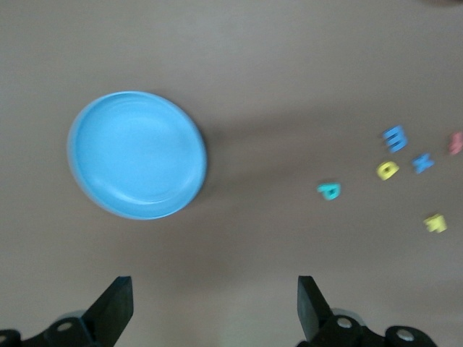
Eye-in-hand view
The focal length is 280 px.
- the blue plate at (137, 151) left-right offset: left by 5.4 inches
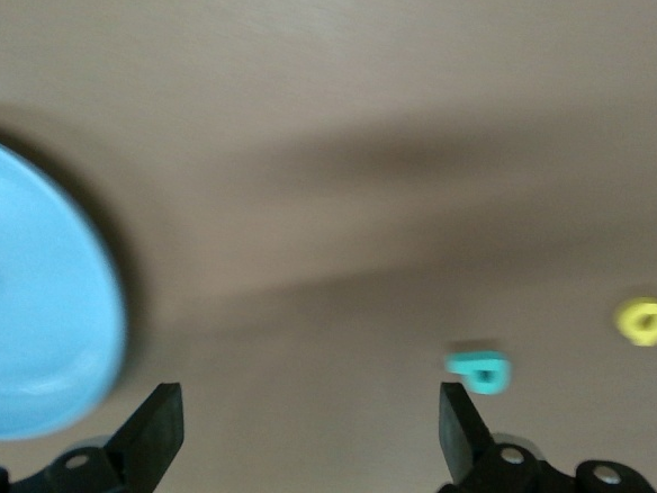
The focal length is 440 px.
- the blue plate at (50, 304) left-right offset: left by 6.3 inches
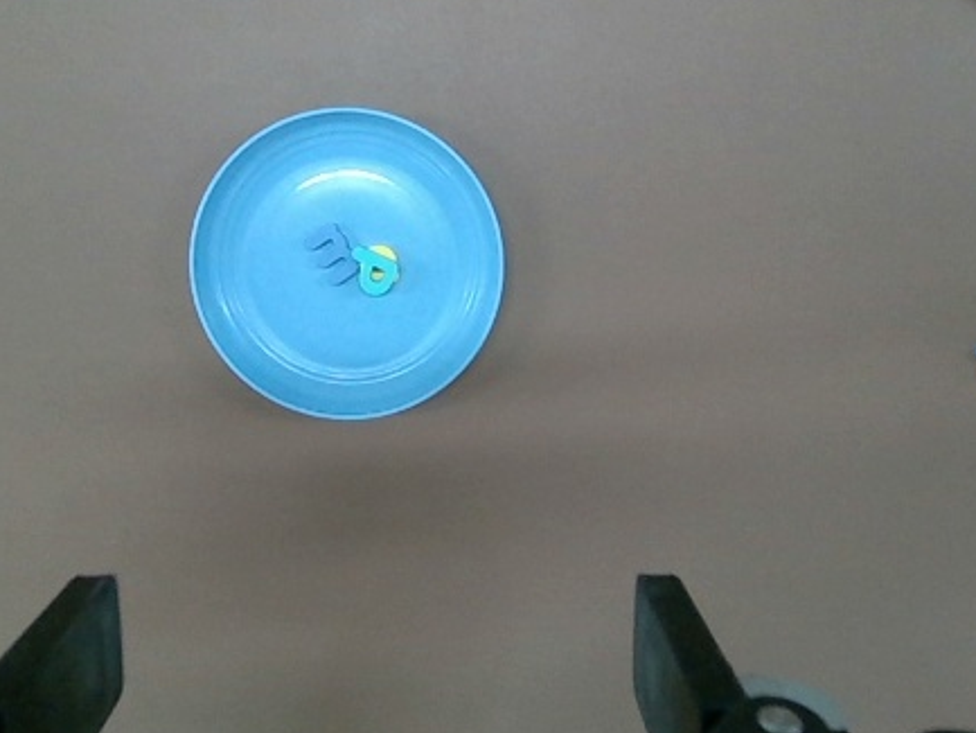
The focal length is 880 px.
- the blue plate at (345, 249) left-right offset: left by 1.9 inches
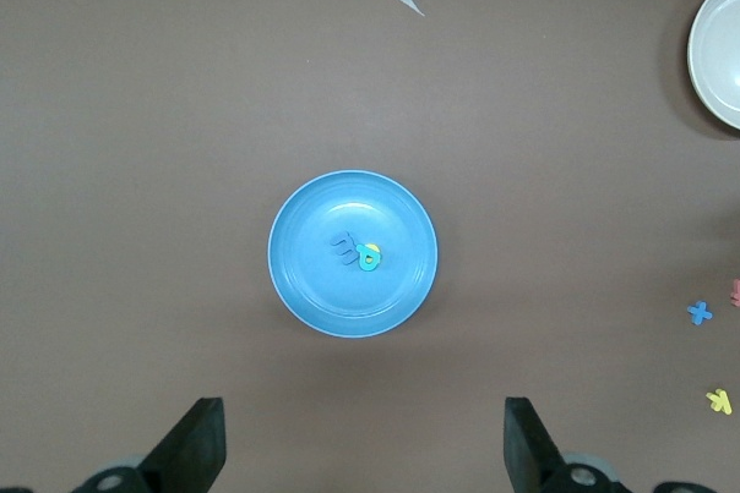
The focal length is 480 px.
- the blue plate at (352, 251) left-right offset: left by 1.7 inches
